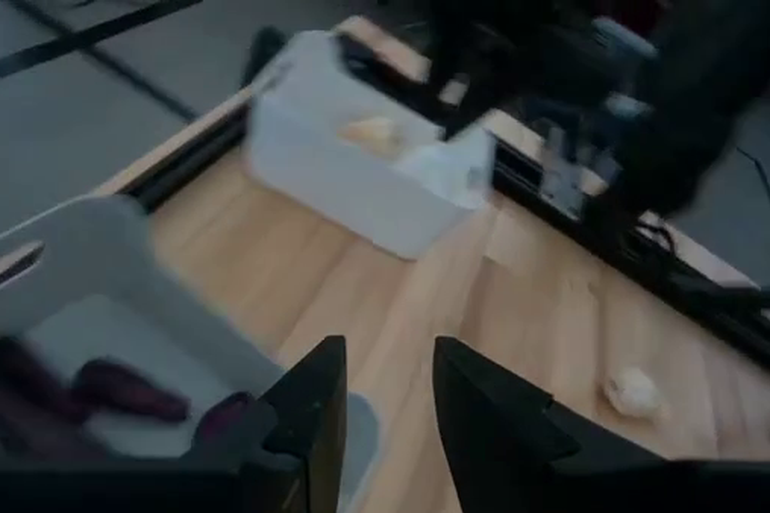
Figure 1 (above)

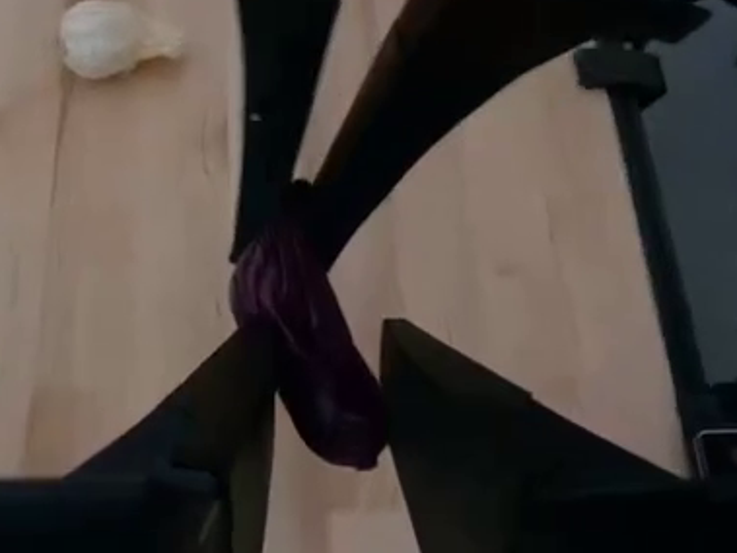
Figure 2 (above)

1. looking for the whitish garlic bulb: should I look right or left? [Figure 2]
left
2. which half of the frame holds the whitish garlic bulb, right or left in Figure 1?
right
